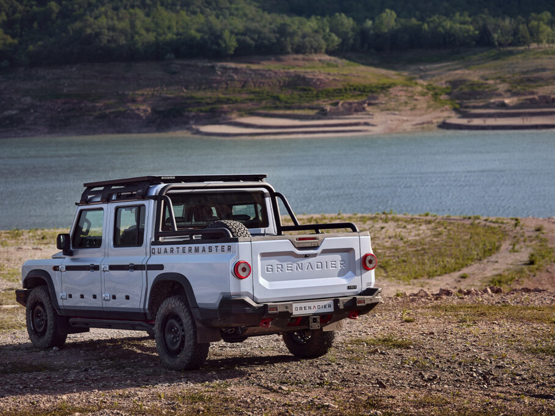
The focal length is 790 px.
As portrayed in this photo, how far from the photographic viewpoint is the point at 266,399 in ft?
26.4

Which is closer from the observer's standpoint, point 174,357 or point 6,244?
point 174,357

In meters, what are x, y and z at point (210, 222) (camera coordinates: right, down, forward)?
(-0.86, 0.19, 10.23)

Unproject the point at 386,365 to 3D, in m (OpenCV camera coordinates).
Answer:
(1.31, 1.89, 9.50)

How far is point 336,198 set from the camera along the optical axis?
55.3 metres

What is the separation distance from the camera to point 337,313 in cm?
927

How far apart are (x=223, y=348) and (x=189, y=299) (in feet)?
8.34

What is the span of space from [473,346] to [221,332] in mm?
3412

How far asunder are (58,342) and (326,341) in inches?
157

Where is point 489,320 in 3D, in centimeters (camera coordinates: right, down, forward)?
(337, 178, 1261)

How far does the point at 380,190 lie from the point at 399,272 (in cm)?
3810

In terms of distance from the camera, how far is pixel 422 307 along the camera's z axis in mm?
14863

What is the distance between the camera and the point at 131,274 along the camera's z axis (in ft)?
32.1

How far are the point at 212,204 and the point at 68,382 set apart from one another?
2821 mm

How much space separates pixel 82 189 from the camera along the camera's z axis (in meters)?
67.6

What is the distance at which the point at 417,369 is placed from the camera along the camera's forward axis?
30.3 feet

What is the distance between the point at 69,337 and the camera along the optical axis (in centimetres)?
1291

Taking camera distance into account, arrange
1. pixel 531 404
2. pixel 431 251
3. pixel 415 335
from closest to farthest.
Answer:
pixel 531 404, pixel 415 335, pixel 431 251

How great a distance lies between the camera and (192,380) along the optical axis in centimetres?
891

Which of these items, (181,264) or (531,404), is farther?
(181,264)

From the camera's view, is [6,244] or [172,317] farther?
[6,244]

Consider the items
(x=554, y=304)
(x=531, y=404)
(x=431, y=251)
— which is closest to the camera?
(x=531, y=404)

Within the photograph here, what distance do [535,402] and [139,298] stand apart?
4.70 metres
